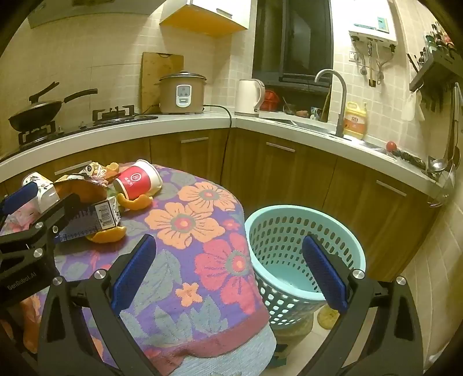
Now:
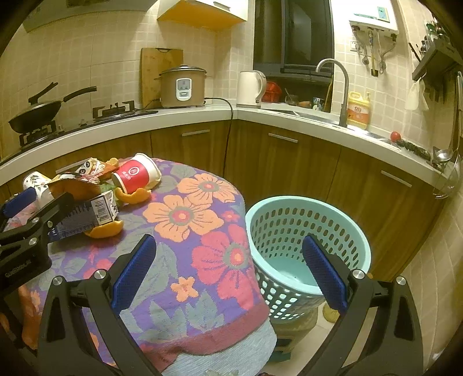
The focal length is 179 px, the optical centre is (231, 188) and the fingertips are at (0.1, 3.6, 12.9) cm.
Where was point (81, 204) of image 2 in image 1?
[85, 208]
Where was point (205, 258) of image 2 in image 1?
[208, 265]
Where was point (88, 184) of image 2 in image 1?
[97, 186]
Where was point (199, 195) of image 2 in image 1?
[200, 203]
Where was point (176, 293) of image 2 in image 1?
[180, 299]
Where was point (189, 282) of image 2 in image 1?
[193, 287]
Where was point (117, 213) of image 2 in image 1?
[119, 219]
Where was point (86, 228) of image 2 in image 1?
[89, 232]
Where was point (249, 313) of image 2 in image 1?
[251, 317]
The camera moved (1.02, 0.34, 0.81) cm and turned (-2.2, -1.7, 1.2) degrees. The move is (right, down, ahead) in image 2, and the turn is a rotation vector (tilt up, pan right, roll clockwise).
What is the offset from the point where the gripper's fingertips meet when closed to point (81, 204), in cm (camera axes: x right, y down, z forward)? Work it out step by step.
Same point in image 1: (85, 208)
Lens distortion: too large to triangulate
Depth by eye ≈ 16.9 cm
Right of the camera ≈ -19.4 cm
Down from the camera ≈ 2.1 cm
Offset = (right, down, depth) − fingertips = (-19.4, 2.1, 16.9) − (0.1, 3.6, 12.9) = (-19.5, -1.5, 4.0) cm
Would closing now pinch that exact spot? no
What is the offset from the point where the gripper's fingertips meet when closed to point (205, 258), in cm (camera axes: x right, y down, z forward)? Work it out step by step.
Same point in image 1: (208, 265)
Lens distortion: small
Without the rotation = (208, 265) rotated by (2.2, 1.7, -1.2) degrees = (215, 257)
Parallax in x = 215 − 205 = 10 px
Pixels from centre = 215 − 231 = -16 px
Depth = (focal length × move right − pixels from centre × move ahead) ÷ parallax = (179 × 1.02 − (-16) × 0.81) ÷ 10 = (182.58 − (-12.96)) ÷ 10 = 195.54 ÷ 10 = 19.6 cm
Right of the camera ≈ -3.0 cm
Down from the camera ≈ 8.2 cm
Offset = (right, down, depth) − fingertips = (-3.0, 8.2, 19.6) − (0.1, 3.6, 12.9) = (-3.1, 4.6, 6.7) cm
Would closing now pinch that exact spot? no
